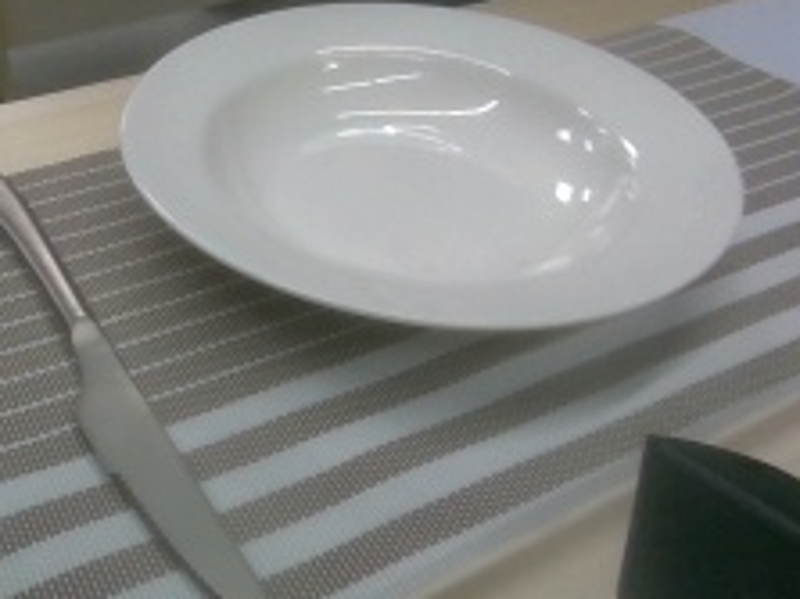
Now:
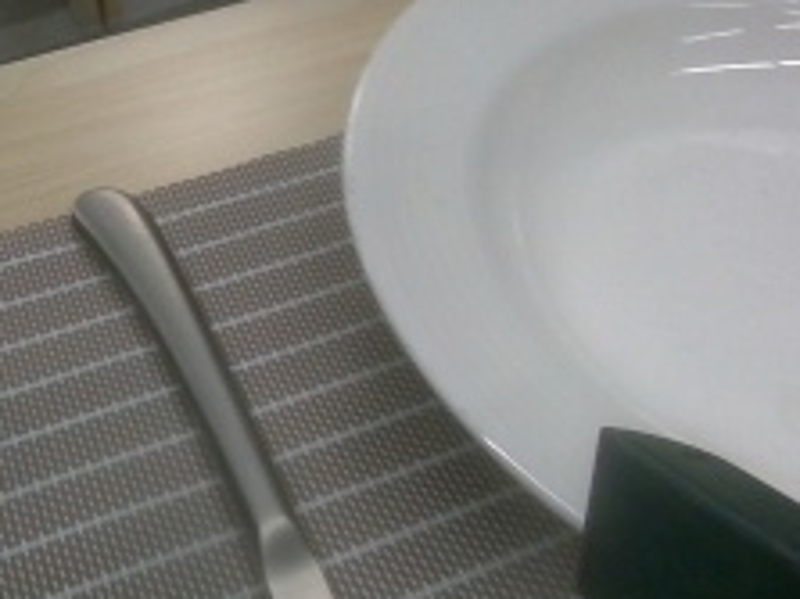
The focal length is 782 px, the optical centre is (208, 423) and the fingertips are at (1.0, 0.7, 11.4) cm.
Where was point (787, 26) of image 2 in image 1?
[374, 60]
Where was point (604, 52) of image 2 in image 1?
[278, 81]
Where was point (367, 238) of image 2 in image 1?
[140, 178]
